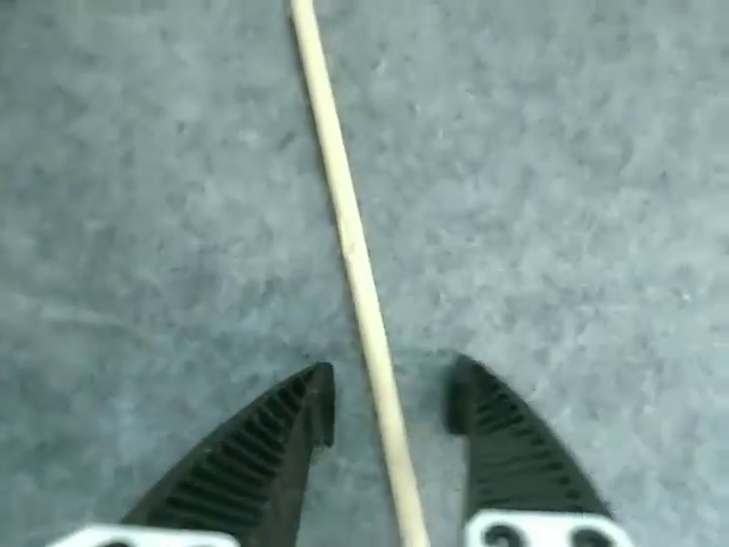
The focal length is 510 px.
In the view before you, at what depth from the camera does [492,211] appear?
14.6 centimetres

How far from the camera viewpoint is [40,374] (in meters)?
0.130

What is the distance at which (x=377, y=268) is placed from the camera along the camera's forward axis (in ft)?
0.463

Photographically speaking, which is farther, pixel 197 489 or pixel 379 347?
pixel 379 347

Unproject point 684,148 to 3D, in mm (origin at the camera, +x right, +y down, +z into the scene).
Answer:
(91, -37, 154)

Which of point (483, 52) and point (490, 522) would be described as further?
point (483, 52)

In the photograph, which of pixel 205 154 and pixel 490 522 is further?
pixel 205 154

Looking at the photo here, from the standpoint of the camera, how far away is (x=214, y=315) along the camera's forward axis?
0.449ft

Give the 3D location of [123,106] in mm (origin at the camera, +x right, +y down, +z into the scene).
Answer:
(-71, -47, 144)

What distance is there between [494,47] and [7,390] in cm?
16.2

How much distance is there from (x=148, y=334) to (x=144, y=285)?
0.013 m

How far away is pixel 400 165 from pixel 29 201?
0.100 m

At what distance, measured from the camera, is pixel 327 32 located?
150 millimetres

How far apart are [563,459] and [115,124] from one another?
0.139m

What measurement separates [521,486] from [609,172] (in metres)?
0.101

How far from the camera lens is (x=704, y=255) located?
14.9 cm

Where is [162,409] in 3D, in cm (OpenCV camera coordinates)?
(-5.6, 3.5, 13.2)

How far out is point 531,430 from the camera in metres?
0.101

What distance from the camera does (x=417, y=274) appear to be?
142 millimetres

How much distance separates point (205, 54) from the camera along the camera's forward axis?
148 millimetres

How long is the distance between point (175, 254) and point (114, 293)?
1.8 centimetres
